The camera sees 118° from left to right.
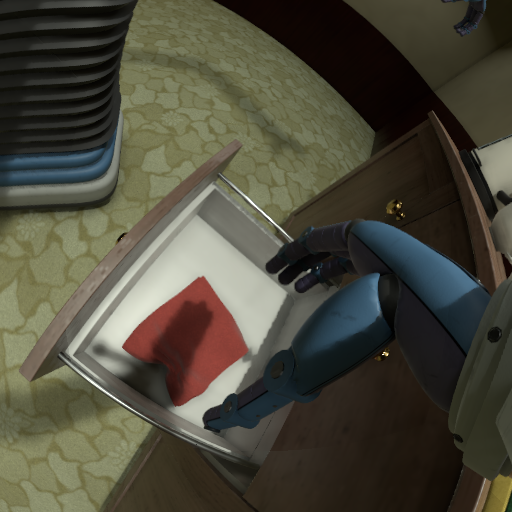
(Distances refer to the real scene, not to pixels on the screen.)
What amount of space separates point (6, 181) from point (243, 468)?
3.031ft

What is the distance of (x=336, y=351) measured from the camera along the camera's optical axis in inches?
3.19

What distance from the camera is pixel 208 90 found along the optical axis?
1207mm

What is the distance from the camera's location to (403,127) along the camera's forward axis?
182.1cm

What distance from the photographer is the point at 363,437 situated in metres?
0.182

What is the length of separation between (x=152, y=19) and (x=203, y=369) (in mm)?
2349

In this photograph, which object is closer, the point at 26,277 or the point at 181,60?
the point at 26,277

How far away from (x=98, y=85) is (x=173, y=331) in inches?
22.14

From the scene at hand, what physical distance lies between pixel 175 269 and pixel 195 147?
76.2 centimetres

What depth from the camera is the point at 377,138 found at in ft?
7.362

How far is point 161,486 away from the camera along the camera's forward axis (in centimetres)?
33.5

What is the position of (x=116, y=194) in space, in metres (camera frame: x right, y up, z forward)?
(-0.503, 0.222, 0.782)

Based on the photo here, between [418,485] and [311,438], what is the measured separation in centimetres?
14.2

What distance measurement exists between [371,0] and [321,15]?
22.86 inches

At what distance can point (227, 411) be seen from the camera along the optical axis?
11.1 cm

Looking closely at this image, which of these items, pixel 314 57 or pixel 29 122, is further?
pixel 314 57

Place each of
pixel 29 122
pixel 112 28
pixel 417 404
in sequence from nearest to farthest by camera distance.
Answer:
pixel 417 404
pixel 112 28
pixel 29 122

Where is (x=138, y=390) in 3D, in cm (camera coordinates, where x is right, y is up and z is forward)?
(-21.1, -24.2, 36.8)

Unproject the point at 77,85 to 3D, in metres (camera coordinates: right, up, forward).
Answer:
(-0.383, 0.366, 0.346)

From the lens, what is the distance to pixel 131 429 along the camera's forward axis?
1.866 ft

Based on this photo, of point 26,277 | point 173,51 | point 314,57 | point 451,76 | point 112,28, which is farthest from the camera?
point 314,57

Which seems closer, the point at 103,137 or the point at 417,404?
the point at 417,404

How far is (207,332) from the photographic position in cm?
46.5
